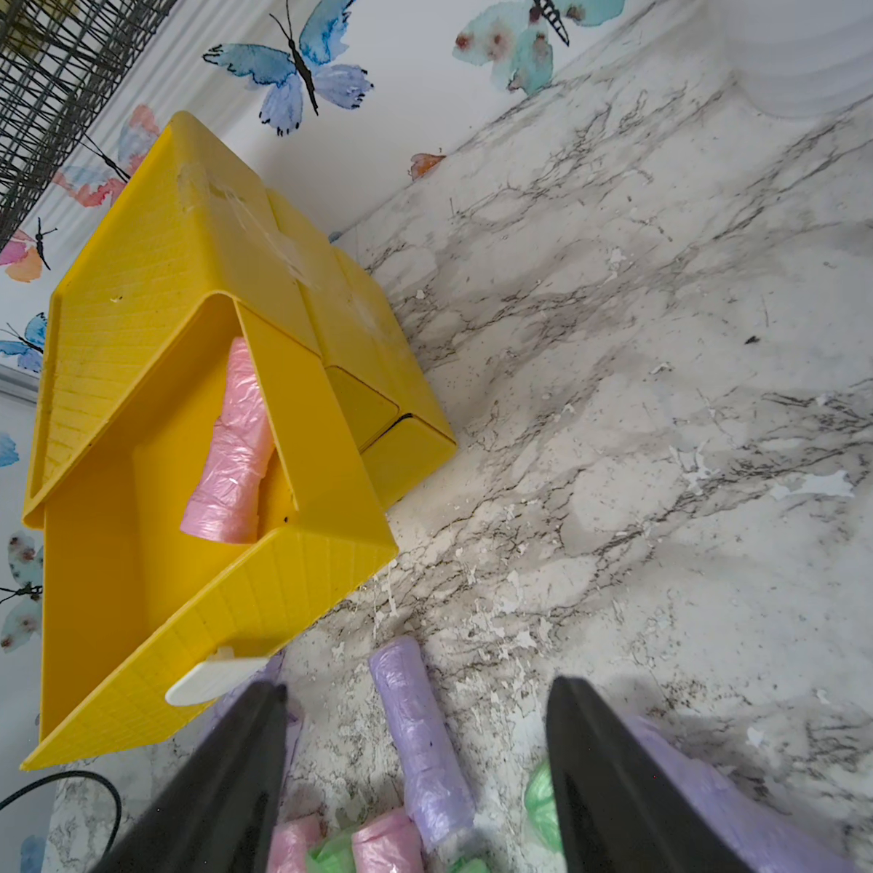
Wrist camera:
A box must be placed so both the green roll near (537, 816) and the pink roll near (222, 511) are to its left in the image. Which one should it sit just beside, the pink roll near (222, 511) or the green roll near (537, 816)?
the green roll
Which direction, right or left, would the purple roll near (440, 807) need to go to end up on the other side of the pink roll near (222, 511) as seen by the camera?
left
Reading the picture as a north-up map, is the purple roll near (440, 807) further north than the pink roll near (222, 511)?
no
